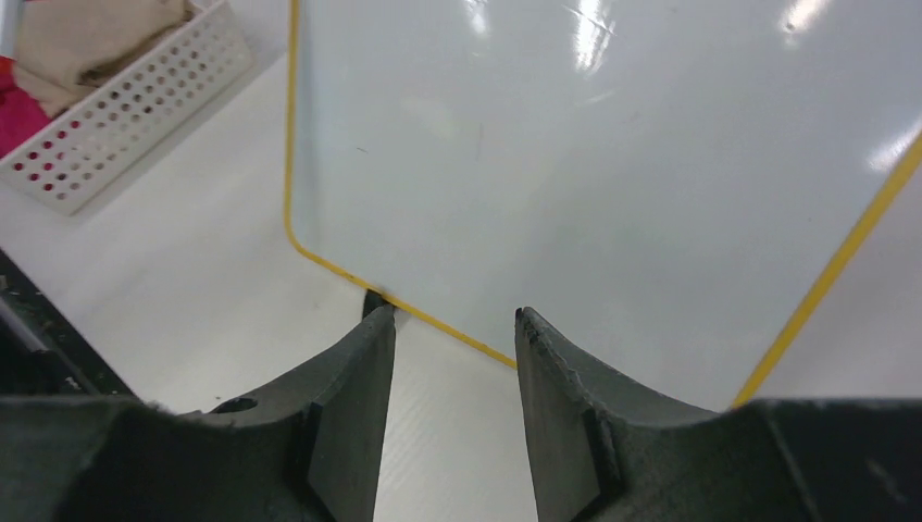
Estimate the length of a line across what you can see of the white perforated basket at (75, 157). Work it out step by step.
Actual size ~ 26.7 cm
Edges: (28, 193), (236, 25)
Size in pixels = sqrt((236 - 28)**2 + (193 - 25)**2) = 267 px
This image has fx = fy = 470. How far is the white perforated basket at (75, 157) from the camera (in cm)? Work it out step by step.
Distance from the camera = focal length * actual size / size in pixels = 470 * 26.7 / 267 = 47.0 cm
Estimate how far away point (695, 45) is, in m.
0.213
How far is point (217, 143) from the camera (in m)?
0.511
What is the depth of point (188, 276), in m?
0.431
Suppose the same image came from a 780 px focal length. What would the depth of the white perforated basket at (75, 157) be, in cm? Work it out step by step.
Distance from the camera = focal length * actual size / size in pixels = 780 * 26.7 / 267 = 78.0 cm
